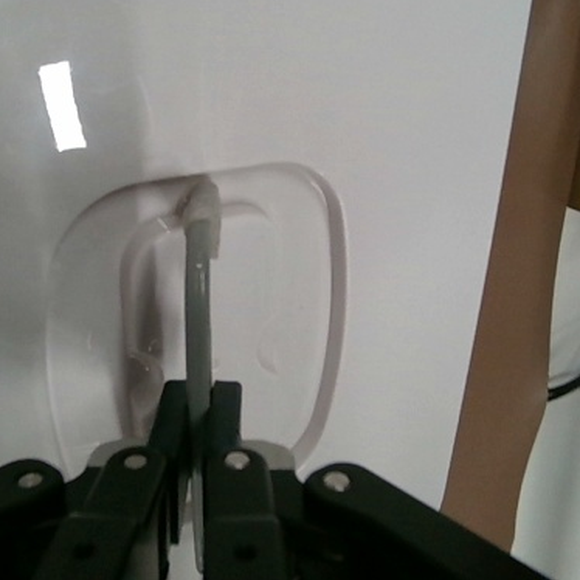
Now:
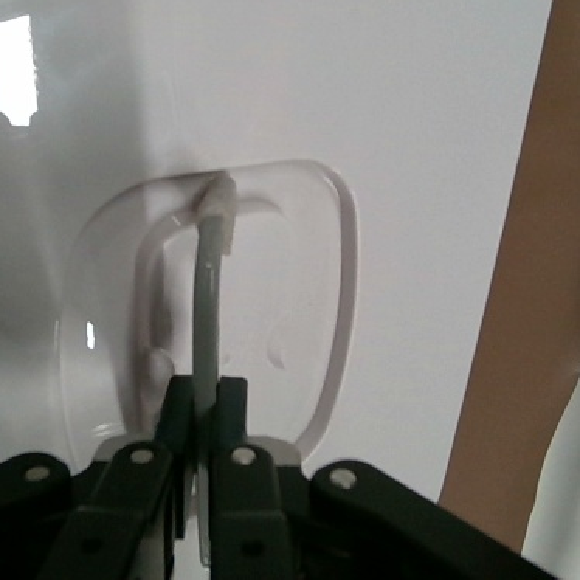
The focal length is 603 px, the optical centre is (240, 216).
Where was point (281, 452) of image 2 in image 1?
moved
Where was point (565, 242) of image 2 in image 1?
[519, 270]
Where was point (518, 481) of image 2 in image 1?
[495, 511]
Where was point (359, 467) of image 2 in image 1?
on the gripper
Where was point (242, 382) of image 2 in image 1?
moved
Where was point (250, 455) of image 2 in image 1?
on the gripper
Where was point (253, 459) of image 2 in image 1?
on the gripper
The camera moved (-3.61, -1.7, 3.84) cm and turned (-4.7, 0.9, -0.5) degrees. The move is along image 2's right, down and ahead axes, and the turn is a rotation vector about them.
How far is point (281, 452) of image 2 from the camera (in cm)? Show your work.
Match in image 1: it moved, so can't triangulate
Depth by eye ≈ 13.3 cm
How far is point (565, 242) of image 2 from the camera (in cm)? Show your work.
Match in image 1: (519, 270)
Lens distortion: small
Corrected for the turn = (519, 270) rotated by (4.7, -0.9, 0.5) degrees = (506, 223)
Parallax in x = 506 - 565 = -59 px
Pixels from centre = 506 - 240 = 266 px
Depth = (focal length × move right - pixels from centre × move ahead) / parallax = (603 × (-3.61) - 266 × 3.84) / (-59) = (-2176.83 - 1021.44) / (-59) = -3198.27 / (-59) = 54.2 cm
